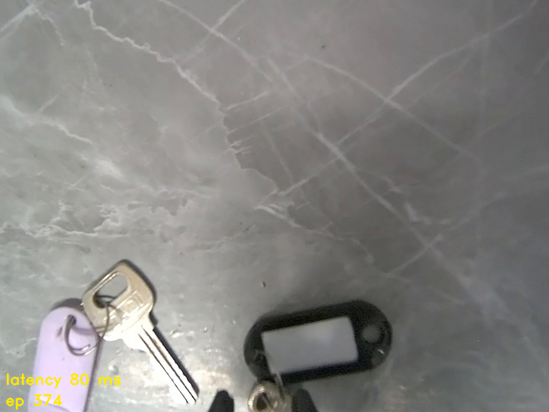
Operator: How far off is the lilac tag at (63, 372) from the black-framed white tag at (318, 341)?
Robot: about 9.3 centimetres
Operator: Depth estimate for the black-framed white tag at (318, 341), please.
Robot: about 10.9 centimetres
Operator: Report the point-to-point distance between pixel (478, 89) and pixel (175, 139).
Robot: about 9.5 centimetres
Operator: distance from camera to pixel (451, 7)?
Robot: about 10.3 centimetres
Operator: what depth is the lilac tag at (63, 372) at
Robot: about 11.7 centimetres
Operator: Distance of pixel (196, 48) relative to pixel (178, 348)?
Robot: about 9.7 centimetres
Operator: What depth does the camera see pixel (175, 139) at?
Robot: about 11.2 centimetres
